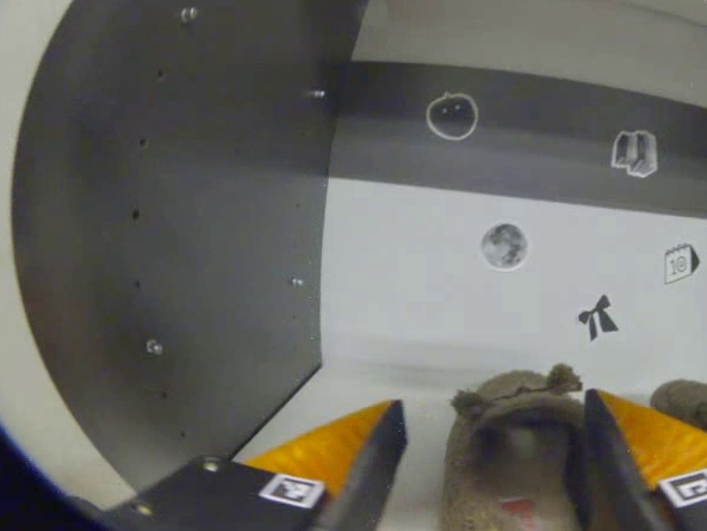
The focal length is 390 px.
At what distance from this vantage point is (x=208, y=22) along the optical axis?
0.448 feet

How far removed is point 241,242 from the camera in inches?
8.94

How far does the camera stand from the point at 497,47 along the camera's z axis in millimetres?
254

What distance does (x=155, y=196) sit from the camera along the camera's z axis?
0.492ft

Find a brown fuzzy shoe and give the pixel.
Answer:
(513, 517)

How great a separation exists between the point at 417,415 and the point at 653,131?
13.94 inches

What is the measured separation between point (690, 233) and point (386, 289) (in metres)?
0.282

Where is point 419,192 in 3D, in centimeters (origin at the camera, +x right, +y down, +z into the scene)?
(5.3, -6.7, 30.2)

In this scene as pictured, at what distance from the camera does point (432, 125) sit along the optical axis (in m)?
0.286

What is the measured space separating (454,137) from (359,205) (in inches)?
4.04

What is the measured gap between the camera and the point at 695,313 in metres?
0.250

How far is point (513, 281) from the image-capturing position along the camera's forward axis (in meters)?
0.295

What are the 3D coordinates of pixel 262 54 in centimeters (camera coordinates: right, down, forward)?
(-6.4, -13.2, 18.8)

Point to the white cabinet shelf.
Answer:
[411, 523]

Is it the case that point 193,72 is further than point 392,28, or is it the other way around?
point 392,28

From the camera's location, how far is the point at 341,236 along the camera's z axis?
0.332m

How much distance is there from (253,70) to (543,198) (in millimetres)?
240
